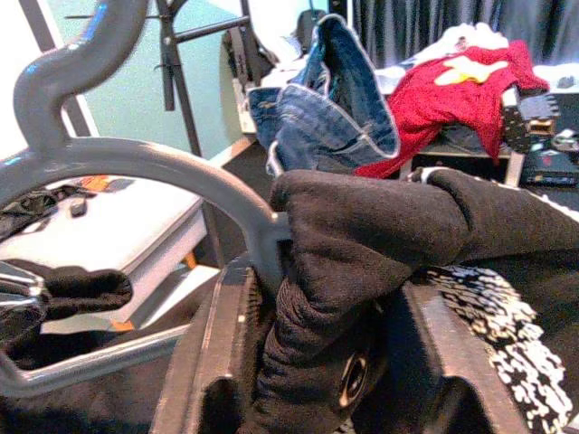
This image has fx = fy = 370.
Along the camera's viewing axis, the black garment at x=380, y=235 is 7.6 cm out.
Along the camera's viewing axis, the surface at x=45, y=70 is 7.1 cm out.
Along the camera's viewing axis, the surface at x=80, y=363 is 12.2 cm out.
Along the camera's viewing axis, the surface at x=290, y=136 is 44.4 cm out.
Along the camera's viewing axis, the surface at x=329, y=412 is 8.9 cm out.
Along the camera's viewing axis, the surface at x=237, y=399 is 6.7 cm out.
